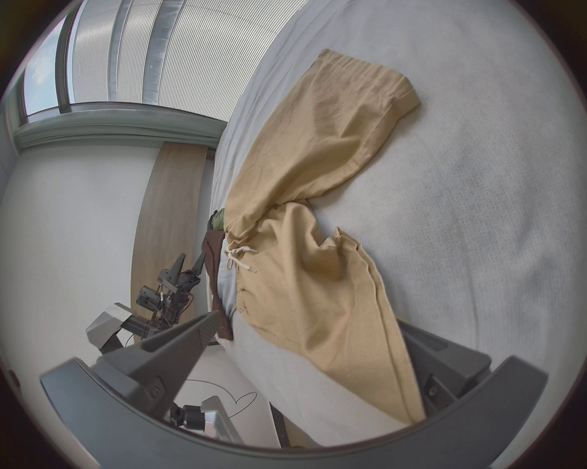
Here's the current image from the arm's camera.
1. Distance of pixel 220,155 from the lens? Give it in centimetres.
Depth: 95.7 cm.
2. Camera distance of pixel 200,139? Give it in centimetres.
The depth is 104.7 cm.
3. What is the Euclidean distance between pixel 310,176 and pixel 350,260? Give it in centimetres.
roughly 10.2 cm
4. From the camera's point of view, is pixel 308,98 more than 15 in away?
no
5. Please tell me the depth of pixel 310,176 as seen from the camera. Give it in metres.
Roughly 0.175 m from the viewpoint.
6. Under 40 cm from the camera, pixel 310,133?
yes
